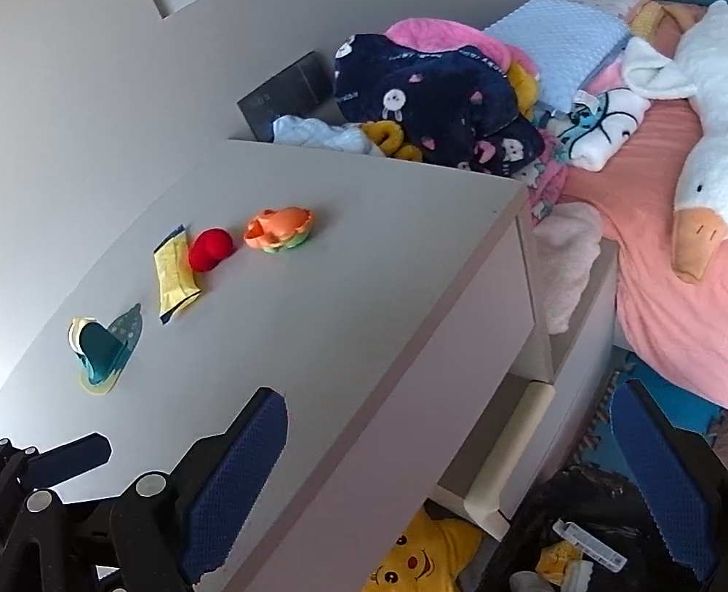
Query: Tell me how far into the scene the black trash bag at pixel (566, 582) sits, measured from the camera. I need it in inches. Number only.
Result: 25.6
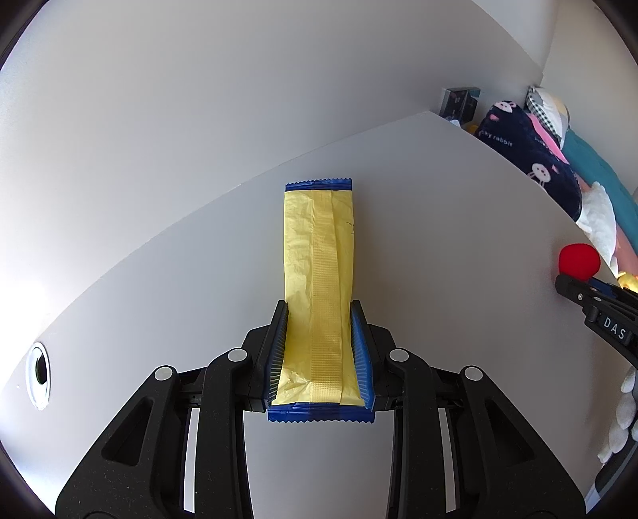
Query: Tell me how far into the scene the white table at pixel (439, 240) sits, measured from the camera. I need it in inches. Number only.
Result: 6.6
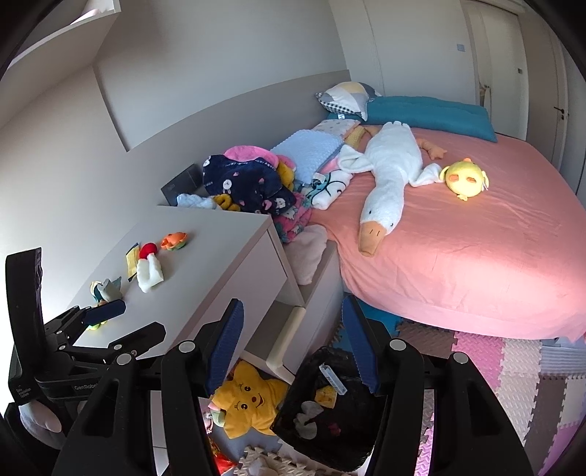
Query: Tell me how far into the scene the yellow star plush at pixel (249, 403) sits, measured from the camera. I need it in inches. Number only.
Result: 28.3
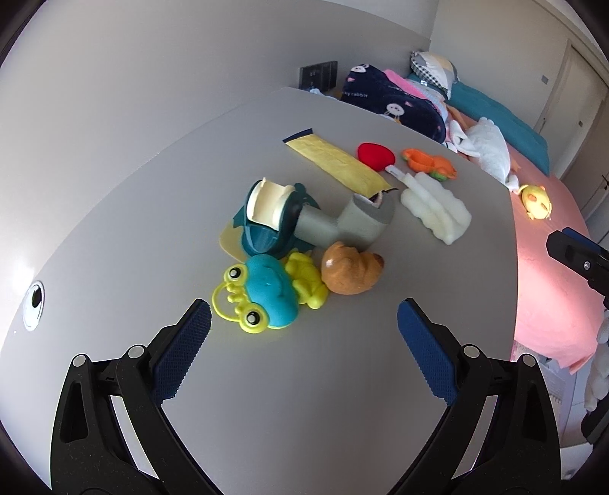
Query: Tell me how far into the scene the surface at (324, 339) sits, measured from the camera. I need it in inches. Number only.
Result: 6.2
